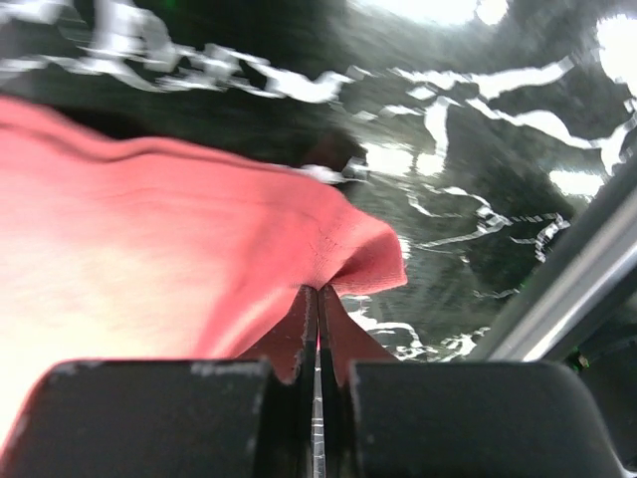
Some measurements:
**Question:** Is the spot at x=194, y=316 nearer to the camera than the metal frame rail located at x=567, y=289, or the other way round?
[A] the metal frame rail located at x=567, y=289
[B] the spot at x=194, y=316
**Answer:** [B] the spot at x=194, y=316

**Question:** In this picture, how far from the camera is the spot at x=57, y=75?
[A] 117 mm
[B] 66 mm
[C] 37 mm
[D] 207 mm
**Answer:** [A] 117 mm

**Question:** How far back from the lens is the spot at x=89, y=122?
[A] 230 mm
[B] 127 mm
**Answer:** [B] 127 mm

